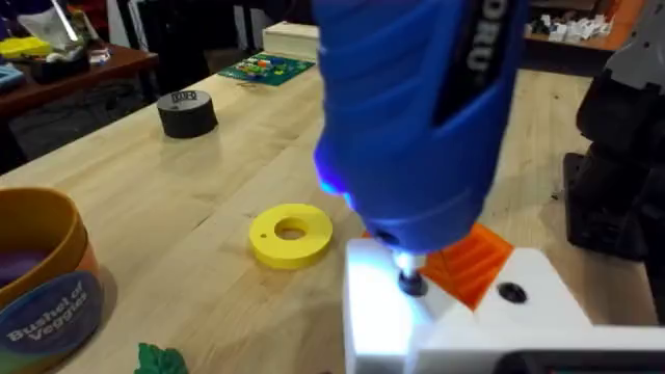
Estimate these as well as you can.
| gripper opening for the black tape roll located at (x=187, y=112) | 8.4 centimeters |
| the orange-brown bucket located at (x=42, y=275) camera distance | 25.6 centimeters |
